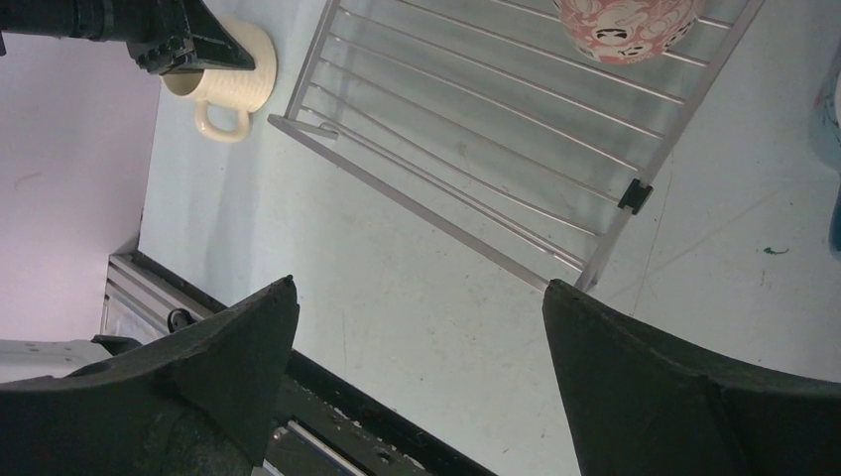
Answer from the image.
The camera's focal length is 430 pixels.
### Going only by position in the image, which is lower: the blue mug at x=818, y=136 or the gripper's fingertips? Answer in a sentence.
The gripper's fingertips are lower in the image.

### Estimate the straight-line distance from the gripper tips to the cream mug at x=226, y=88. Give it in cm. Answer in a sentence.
It measures 40.6 cm.

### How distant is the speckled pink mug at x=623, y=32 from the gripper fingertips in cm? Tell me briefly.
roughly 18.8 cm

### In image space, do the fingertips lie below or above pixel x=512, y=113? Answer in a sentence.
In the picture, the fingertips are below pixel x=512, y=113.

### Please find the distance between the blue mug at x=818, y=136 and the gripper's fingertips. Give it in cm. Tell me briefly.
About 28.1 cm.

